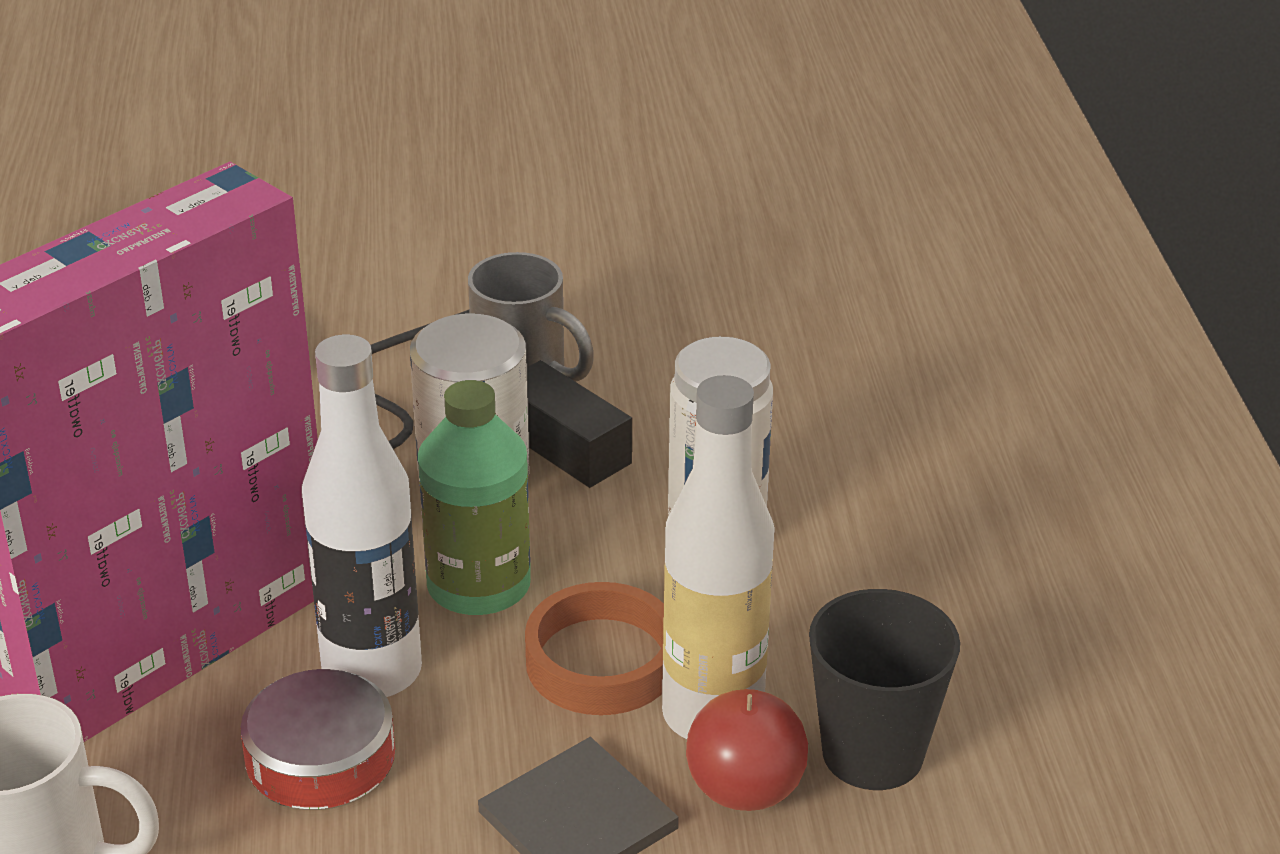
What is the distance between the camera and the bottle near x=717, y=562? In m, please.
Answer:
About 1.18 m
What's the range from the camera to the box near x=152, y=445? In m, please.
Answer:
About 1.19 m
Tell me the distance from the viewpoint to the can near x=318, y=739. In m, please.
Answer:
About 1.21 m
